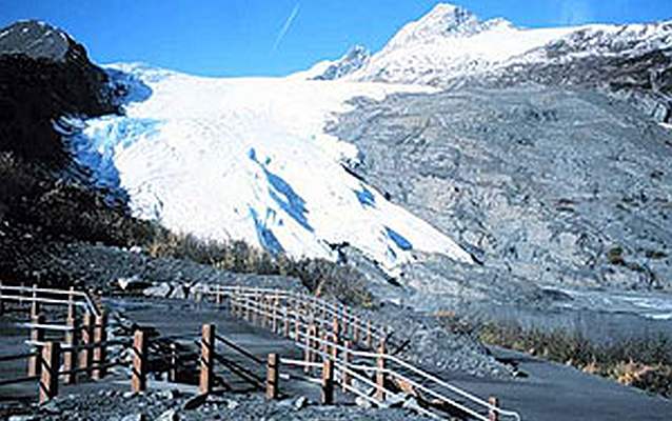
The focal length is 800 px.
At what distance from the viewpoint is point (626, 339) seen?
1361 inches

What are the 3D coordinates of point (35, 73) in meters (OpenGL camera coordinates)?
(-21.65, 9.90, -57.75)

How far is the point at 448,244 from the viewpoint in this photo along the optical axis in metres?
56.2

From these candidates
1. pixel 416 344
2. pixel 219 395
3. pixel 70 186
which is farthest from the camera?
pixel 70 186

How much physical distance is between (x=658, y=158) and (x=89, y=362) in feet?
204

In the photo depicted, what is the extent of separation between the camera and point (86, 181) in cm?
4897

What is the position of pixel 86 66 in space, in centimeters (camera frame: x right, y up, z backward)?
(-2207, 1274, -7106)

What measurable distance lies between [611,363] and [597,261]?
2868cm

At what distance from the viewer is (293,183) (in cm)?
5669

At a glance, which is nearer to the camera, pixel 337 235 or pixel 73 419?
pixel 73 419

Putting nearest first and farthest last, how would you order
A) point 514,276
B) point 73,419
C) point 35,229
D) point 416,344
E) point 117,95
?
1. point 73,419
2. point 416,344
3. point 35,229
4. point 514,276
5. point 117,95

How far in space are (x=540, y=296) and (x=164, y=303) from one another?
2471 cm

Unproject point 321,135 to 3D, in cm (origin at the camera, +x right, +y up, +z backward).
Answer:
(-128, 678, -7225)

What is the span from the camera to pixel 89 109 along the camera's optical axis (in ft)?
204

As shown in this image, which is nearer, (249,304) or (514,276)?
(249,304)

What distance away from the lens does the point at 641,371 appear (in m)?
26.5

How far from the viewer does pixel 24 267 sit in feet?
101

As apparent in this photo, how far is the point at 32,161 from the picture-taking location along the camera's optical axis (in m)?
46.3

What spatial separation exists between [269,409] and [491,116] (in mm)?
63445

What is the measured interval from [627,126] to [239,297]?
5139 centimetres

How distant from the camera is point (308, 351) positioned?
58.2 feet

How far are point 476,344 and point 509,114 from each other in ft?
160

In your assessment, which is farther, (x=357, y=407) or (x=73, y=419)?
(x=357, y=407)
